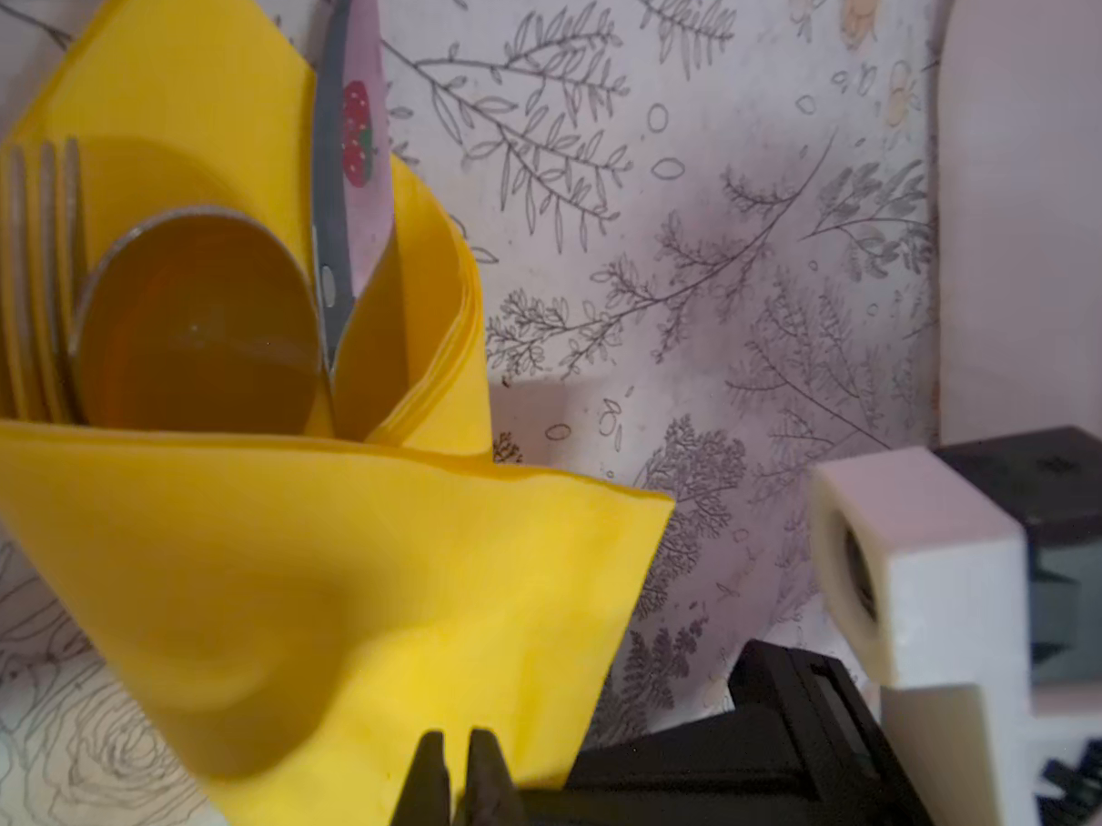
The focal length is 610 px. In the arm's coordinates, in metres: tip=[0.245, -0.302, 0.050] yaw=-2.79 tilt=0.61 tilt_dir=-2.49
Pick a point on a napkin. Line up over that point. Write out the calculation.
Napkin: at (326, 597)
Where the gripper would land: (391, 685)
Offset right in the picture ≈ -0.012 m
Offset up in the picture ≈ 0.023 m
Picture right, in the arm's axes = (cos(yaw), sin(yaw)) = (cos(-2.79), sin(-2.79)) = (-0.939, -0.344)
Picture up, in the arm's axes = (-sin(yaw), cos(yaw)) = (0.344, -0.939)
Move = offset right × picture right + offset up × picture up = -0.012 × (-0.939, -0.344) + 0.023 × (0.344, -0.939) = (0.019, -0.017) m
New position = tip + move = (0.245, -0.302) + (0.019, -0.017) = (0.264, -0.319) m
Length of the move = √(0.019² + (-0.017)²) = 0.025 m
Lined up already (within 0.02 m)? 0.025 ≥ 0.02, so no
